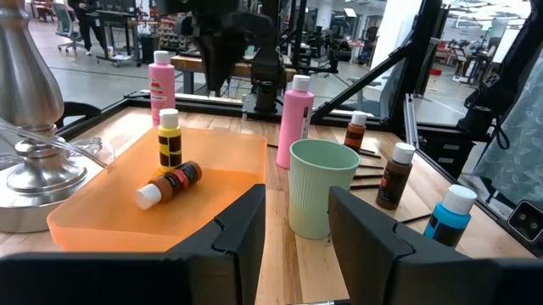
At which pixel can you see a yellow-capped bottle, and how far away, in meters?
(170, 139), 0.448 meters

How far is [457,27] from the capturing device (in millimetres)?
3993

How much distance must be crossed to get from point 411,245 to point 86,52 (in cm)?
593.0

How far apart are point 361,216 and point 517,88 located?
1.025 meters

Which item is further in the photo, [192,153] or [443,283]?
[192,153]

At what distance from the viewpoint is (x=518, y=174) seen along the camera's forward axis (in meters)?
2.277

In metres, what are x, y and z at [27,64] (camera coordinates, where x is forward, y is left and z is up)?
(0.280, 0.253, 0.093)

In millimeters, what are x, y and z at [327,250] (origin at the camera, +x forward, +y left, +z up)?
(360, -72, -125)

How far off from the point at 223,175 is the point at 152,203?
5.64 inches

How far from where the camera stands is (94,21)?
405.2 cm

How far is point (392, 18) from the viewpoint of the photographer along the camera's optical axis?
3722 mm

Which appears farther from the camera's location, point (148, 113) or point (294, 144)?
point (148, 113)

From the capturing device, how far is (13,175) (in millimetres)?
333

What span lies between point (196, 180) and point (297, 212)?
18.3 cm

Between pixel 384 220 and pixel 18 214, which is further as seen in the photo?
pixel 18 214

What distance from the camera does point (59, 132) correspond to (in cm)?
54.5

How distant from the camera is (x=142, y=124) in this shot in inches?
27.56

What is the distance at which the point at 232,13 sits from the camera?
34.6 centimetres
